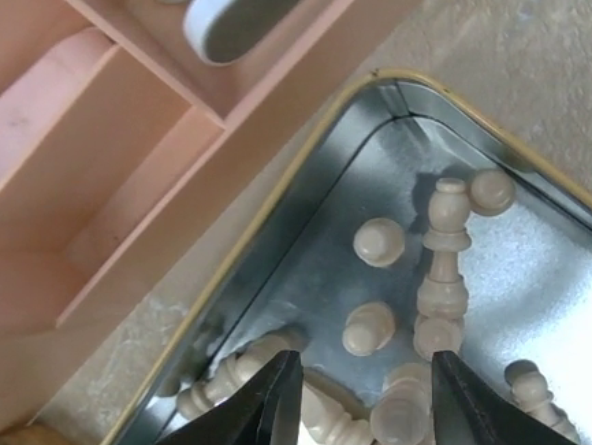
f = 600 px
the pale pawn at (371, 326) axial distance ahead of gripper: 32 millimeters.
